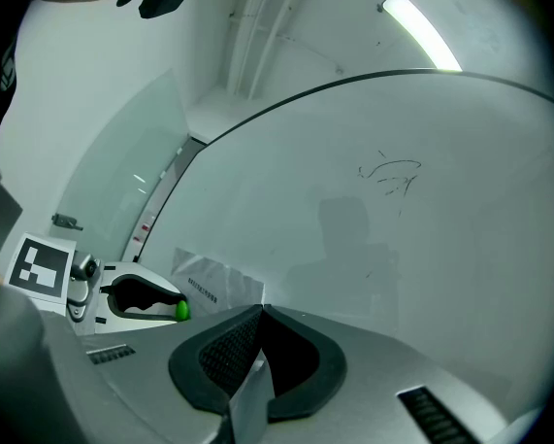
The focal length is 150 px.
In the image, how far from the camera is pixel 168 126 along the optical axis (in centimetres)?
104.9

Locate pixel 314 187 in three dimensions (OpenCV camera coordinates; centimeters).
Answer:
(3.6, -3.3, 13.6)

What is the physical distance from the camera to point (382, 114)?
0.13 m

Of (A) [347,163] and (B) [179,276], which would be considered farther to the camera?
(B) [179,276]

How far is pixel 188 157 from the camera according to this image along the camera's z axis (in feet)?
5.29

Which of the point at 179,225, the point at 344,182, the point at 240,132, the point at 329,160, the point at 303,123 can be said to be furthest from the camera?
the point at 240,132

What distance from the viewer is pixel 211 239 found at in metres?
0.19

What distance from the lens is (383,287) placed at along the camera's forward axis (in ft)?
0.24

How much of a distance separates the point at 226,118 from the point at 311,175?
213.7cm

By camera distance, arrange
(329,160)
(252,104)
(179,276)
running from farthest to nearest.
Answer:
1. (252,104)
2. (179,276)
3. (329,160)

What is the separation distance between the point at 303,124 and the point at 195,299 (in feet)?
0.93

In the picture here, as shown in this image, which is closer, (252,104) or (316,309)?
(316,309)

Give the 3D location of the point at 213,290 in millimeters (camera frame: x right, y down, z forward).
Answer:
(-66, 73, 137)

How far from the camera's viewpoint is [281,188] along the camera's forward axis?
15.9cm

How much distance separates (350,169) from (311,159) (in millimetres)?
48

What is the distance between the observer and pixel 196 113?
150.3 centimetres

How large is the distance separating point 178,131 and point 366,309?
6.108ft

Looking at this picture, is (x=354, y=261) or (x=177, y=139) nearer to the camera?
(x=354, y=261)

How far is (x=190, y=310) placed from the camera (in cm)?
14.2

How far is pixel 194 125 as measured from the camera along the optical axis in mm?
1475

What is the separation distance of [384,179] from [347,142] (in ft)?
0.21

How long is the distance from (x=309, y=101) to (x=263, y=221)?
0.835 feet

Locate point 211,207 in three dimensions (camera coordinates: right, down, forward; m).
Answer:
(-0.110, -0.026, 0.233)
